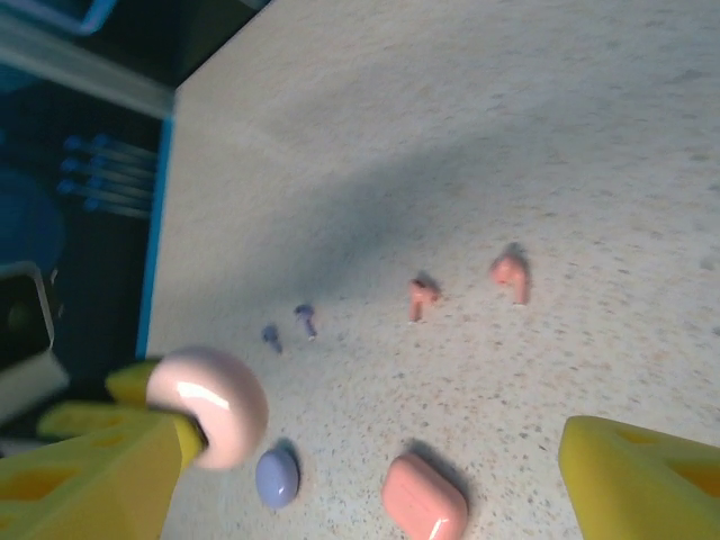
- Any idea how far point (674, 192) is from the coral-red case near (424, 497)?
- roughly 220 mm
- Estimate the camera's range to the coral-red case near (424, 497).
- roughly 270 mm
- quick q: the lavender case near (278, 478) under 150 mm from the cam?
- no
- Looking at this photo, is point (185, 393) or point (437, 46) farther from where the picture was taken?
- point (437, 46)
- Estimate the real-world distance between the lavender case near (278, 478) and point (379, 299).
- roughly 181 mm
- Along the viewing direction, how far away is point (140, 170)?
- roughly 783 mm
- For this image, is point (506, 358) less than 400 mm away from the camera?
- yes
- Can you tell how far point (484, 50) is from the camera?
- roughly 311 mm
